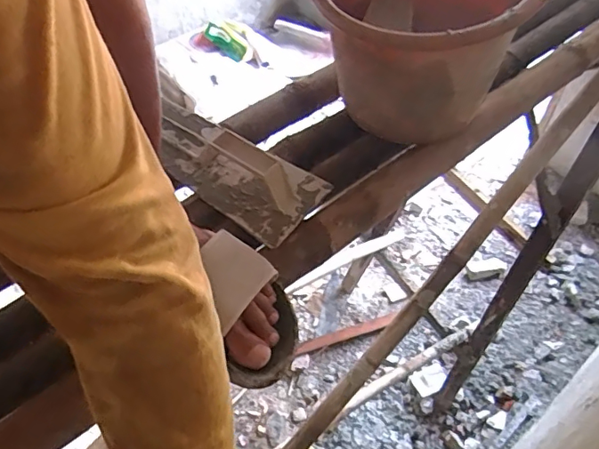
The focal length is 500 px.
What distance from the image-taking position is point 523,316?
2.319 m

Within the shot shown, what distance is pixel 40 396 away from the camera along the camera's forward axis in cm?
48.3

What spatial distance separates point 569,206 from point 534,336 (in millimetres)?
1238

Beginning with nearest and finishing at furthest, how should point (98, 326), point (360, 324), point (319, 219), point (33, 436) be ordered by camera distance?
point (98, 326), point (33, 436), point (319, 219), point (360, 324)

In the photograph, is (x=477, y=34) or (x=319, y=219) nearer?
(x=477, y=34)

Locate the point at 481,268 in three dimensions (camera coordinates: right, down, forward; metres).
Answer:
(0.905, 0.219, 2.476)

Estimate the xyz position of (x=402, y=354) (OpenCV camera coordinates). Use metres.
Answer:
(0.465, 0.580, 2.254)

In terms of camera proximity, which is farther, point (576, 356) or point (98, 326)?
point (576, 356)

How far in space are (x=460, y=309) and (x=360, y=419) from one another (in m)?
0.680

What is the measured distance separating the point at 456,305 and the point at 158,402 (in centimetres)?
226.9

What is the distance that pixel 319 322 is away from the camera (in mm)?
2367

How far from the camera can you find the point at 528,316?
7.605 ft

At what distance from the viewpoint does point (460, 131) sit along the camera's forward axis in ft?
2.088

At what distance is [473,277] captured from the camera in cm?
244.6

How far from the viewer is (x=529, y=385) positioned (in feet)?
6.981

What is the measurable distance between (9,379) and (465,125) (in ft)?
1.922

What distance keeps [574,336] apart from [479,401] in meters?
0.556

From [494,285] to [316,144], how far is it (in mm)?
2013

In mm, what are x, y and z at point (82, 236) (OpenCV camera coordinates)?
(-94, 5, 220)

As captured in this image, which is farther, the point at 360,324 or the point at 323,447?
the point at 360,324

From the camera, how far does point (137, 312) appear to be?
0.245 m

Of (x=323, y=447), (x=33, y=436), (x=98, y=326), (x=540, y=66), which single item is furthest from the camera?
(x=323, y=447)

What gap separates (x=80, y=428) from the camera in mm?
480
